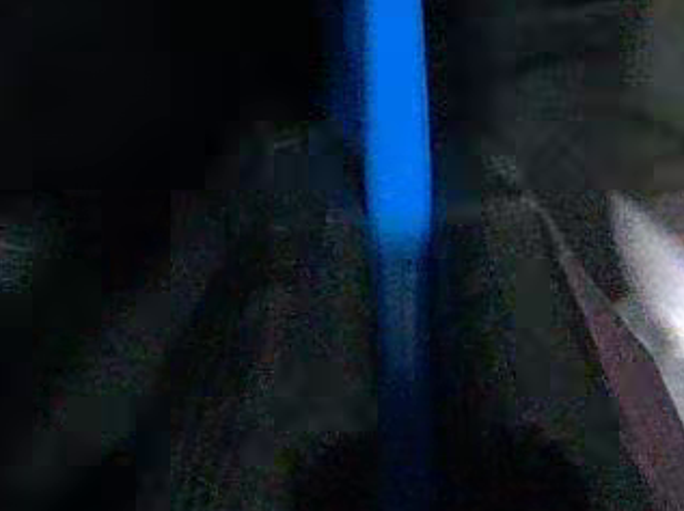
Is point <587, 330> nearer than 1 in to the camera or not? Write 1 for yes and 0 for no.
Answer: 0
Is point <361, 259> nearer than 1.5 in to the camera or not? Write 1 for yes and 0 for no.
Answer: 0
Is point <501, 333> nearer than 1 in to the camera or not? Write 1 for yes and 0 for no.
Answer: 0
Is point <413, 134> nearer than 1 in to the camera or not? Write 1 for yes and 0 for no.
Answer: 0
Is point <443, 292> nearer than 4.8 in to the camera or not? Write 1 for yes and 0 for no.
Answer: 1
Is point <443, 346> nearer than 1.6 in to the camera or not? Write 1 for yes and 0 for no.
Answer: 0
